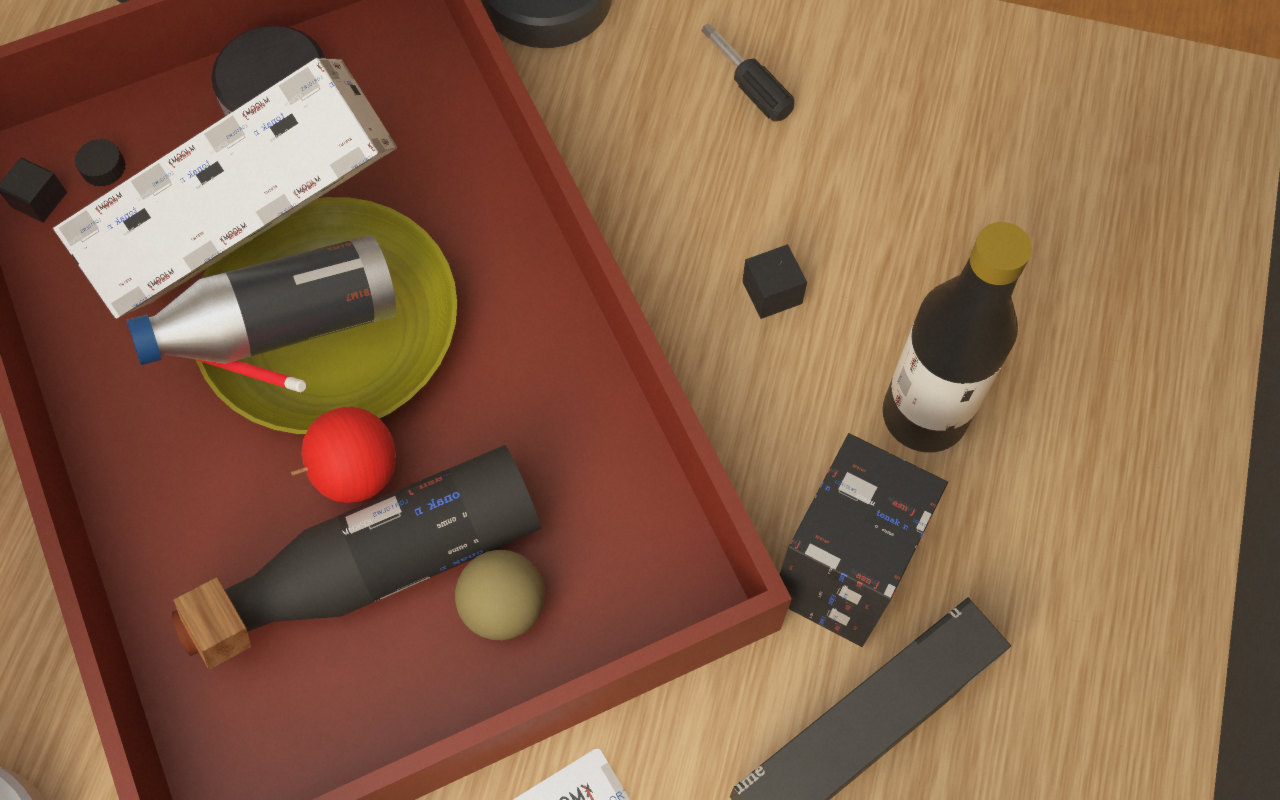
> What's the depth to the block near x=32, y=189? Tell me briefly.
Looks like 101.2 cm.
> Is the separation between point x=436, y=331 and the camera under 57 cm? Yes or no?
no
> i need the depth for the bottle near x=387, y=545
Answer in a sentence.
It's 87.5 cm away.
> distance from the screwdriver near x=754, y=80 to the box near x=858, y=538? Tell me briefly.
Straight line: 40.3 cm.
